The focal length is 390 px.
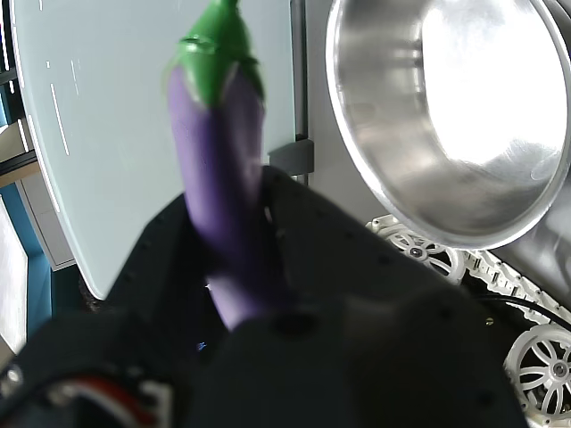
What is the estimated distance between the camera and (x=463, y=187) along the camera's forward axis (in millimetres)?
294

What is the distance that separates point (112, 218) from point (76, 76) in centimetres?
21.3

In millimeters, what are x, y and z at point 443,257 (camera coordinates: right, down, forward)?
(162, 40, 344)

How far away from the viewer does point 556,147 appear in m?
0.22

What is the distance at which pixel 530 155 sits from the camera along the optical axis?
247 mm

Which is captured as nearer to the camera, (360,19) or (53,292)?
(360,19)

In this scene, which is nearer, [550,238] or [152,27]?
[550,238]

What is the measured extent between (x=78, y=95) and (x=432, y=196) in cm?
40.3

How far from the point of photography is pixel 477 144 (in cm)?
29.0

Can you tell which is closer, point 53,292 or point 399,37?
point 399,37

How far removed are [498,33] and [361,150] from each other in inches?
6.38

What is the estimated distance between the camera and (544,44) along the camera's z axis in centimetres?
20.1

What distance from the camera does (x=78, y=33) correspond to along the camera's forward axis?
356 millimetres

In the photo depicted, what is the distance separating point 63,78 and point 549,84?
49.4cm

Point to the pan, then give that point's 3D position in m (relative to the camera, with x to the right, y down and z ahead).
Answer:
(451,117), at (0.155, -0.088, 0.304)

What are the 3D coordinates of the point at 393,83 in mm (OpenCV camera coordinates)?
(104, -119, 314)

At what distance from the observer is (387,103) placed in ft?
1.04

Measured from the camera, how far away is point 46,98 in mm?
374
